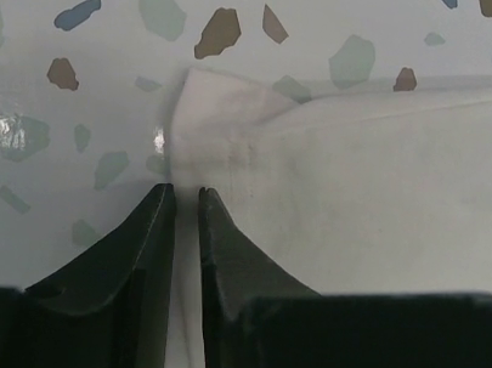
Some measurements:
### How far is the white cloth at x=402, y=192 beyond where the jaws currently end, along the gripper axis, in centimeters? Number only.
1.4

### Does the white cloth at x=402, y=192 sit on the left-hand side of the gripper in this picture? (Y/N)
N.

